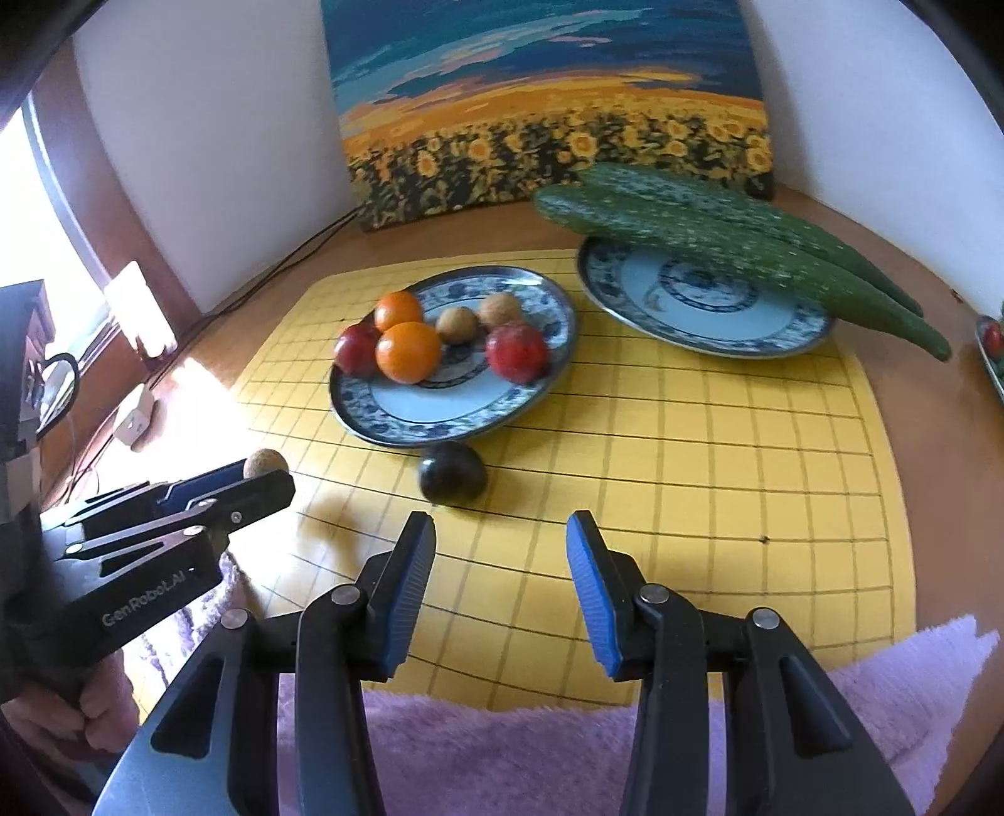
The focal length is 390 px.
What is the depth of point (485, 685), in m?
0.115
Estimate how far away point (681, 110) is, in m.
0.269
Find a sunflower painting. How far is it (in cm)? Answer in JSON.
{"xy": [553, 113], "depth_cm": 30.3}
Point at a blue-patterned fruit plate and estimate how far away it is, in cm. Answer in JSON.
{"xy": [402, 419], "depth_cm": 19.5}
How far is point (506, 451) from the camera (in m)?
0.176
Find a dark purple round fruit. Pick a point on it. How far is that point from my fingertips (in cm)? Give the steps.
Where the fingertips would meet: at (506, 527), depth ≈ 12.9 cm
Dark purple round fruit: at (452, 472), depth ≈ 14.9 cm
Forward = object depth - fingertip depth = 14.9 - 12.9 = 2.0 cm
Right of the fingertips ≈ -2.1 cm
Down from the fingertips ≈ -1.6 cm
Total distance = √(forward² + right² + down²) = √(2.0² + (-2.1)² + (-1.6)²) = 3.3 cm
